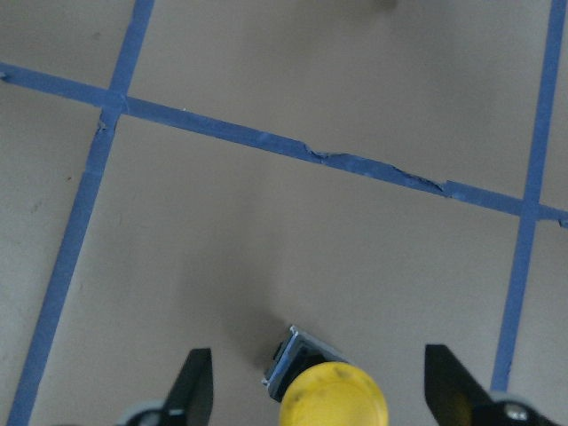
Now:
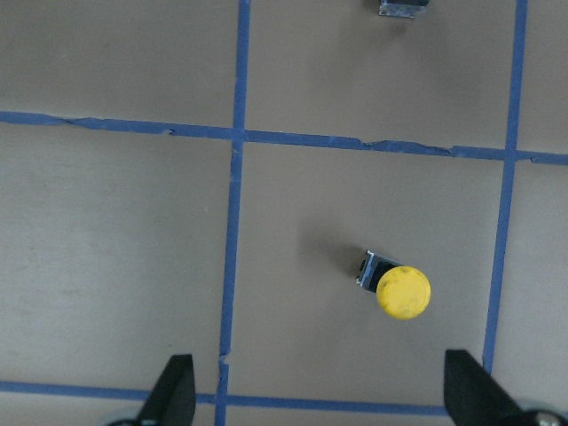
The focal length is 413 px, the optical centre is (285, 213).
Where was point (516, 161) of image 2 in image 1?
[538, 221]
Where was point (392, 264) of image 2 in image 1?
[324, 357]
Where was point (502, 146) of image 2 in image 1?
[519, 195]
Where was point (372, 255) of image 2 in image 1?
[295, 334]
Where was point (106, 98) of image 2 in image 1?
out of view
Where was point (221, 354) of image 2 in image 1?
out of view
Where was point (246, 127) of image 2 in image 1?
[130, 92]
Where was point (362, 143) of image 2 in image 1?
[310, 151]
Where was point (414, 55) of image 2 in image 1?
[403, 40]
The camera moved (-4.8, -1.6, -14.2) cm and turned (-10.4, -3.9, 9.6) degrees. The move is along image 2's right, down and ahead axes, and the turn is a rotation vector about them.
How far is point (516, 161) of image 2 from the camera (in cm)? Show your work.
In image 1: (538, 221)
Lens distortion: small
With the camera's turn undone = (538, 221) rotated by (10.4, 3.9, -9.6) degrees = (576, 96)
Parallax in y = 96 - 161 = -65 px
Pixels from centre = 96 - 213 = -117 px
Depth = (focal length × move down - pixels from centre × move ahead) / parallax = (413 × (-1.6) - (-117) × (-14.2)) / (-65) = (-660.8 - 1661.4) / (-65) = -2322.2 / (-65) = 35.7 cm
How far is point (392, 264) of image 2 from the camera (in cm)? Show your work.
In image 1: (324, 357)
Lens distortion: small
With the camera's turn undone = (324, 357) rotated by (10.4, 3.9, -9.6) degrees = (367, 268)
Parallax in x = 367 - 392 = -25 px
Pixels from centre = 367 - 285 = 82 px
Depth = (focal length × move right - pixels from centre × move ahead) / parallax = (413 × (-4.8) - 82 × (-14.2)) / (-25) = (-1982.4 - (-1164.4)) / (-25) = -818 / (-25) = 32.7 cm
